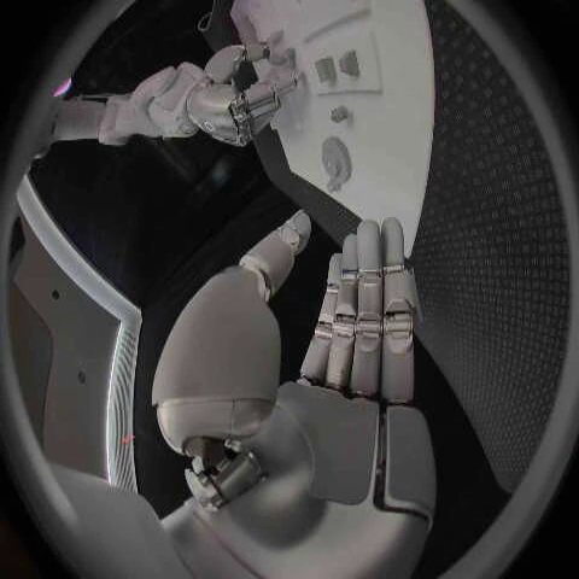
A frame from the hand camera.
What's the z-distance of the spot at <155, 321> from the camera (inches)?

52.7

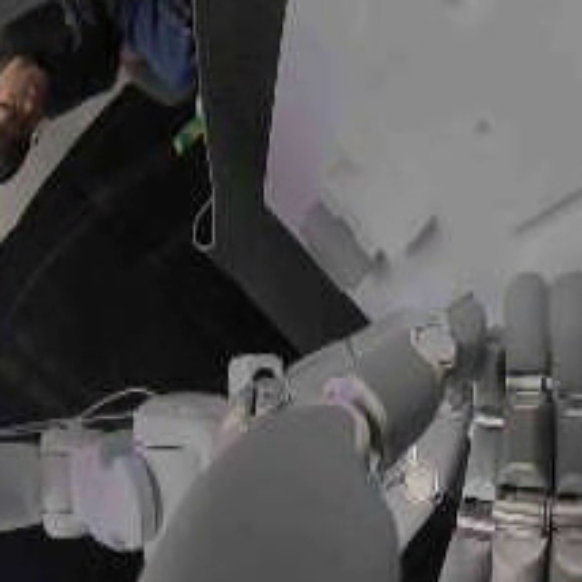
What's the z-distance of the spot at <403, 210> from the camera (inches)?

9.0

